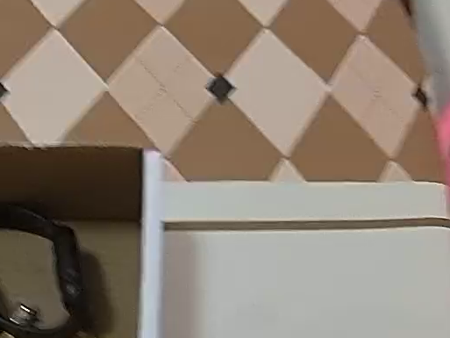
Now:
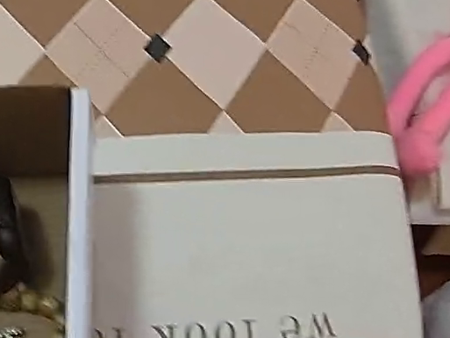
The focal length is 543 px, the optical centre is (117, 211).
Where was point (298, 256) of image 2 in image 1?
[352, 309]
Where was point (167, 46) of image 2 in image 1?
[230, 86]
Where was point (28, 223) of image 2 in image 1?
[90, 270]
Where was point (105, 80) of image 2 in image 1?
[168, 120]
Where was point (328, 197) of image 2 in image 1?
[384, 250]
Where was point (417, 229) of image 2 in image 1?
out of view
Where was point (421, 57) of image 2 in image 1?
out of view
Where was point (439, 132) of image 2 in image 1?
out of view
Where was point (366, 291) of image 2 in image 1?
out of view
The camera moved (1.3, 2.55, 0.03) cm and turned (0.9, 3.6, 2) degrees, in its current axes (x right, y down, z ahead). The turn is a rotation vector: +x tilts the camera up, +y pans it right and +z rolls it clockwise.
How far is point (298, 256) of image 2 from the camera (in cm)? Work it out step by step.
Match in image 1: (352, 309)
Lens distortion: too large to triangulate
Depth by eye ≈ 24.0 cm
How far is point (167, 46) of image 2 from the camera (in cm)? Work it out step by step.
Match in image 1: (230, 86)
Lens distortion: too large to triangulate
Depth by eye ≈ 28.1 cm
